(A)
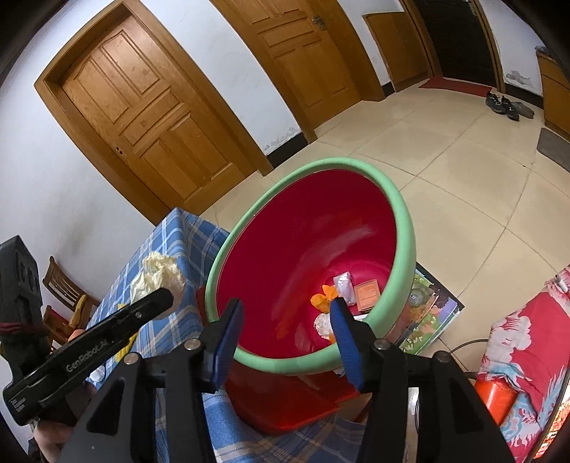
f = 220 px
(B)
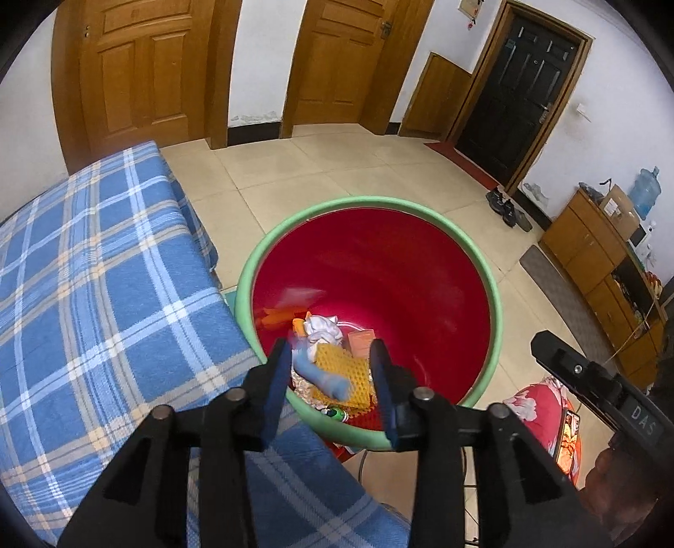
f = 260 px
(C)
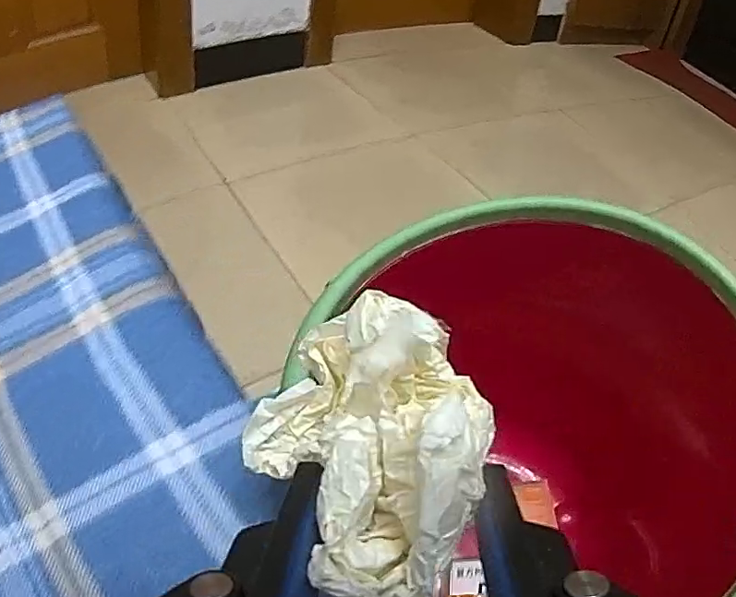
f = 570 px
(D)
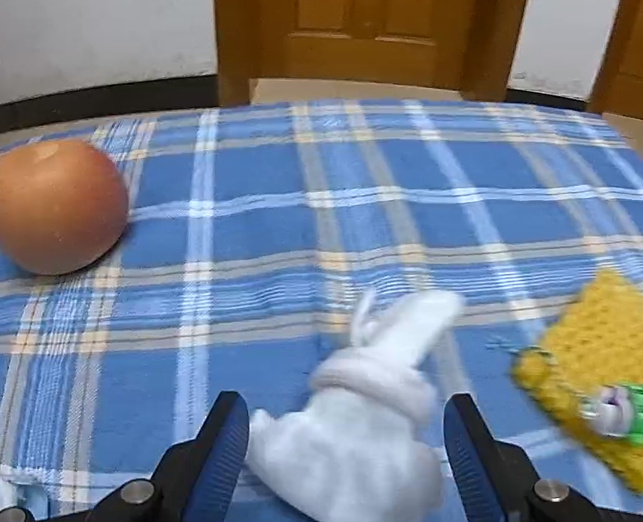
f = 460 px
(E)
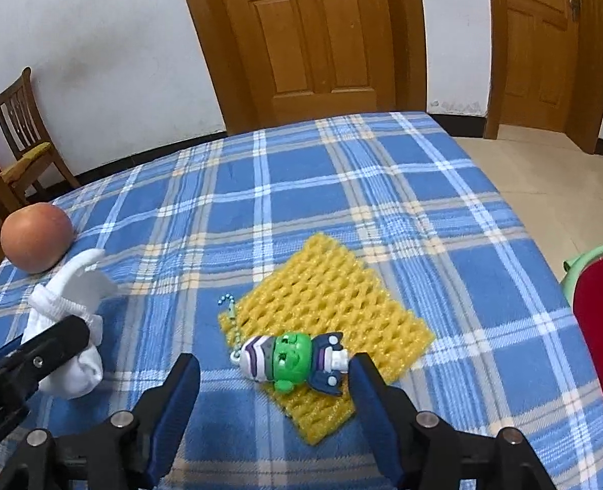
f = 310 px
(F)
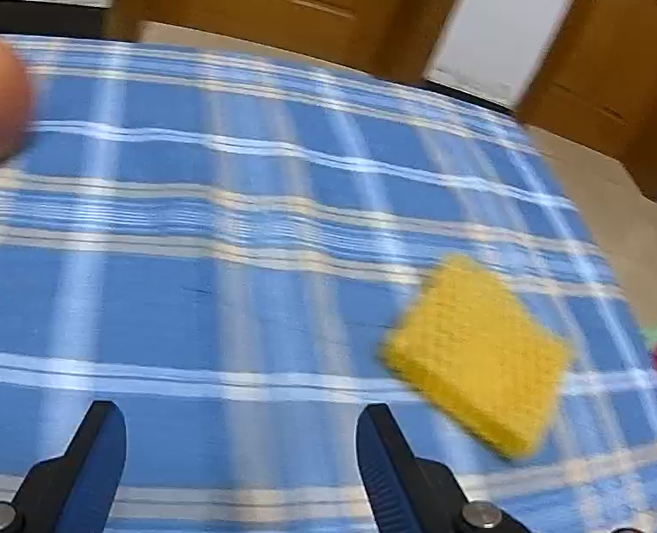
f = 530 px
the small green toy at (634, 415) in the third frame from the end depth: 0.130 m
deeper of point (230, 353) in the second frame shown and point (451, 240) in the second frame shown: point (451, 240) in the second frame shown
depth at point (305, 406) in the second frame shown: 0.145 m
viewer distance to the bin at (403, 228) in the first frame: 0.152 m
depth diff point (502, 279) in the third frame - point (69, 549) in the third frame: 0.188 m
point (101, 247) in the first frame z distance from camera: 1.299 m
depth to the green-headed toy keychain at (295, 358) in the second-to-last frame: 0.111 m
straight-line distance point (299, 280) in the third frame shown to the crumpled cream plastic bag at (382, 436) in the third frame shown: 0.915 m
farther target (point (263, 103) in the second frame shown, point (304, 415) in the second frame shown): point (263, 103) in the second frame shown
